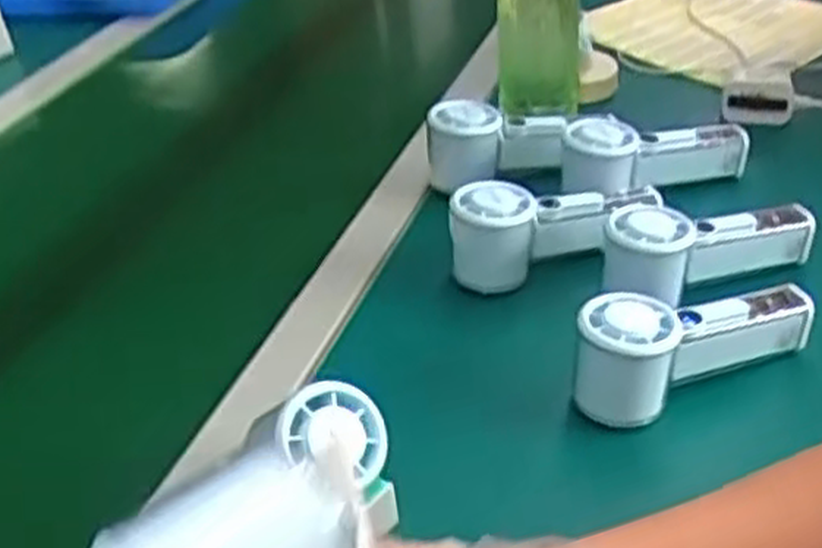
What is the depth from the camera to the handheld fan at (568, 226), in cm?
69.1
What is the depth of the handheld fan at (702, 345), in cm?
58.5
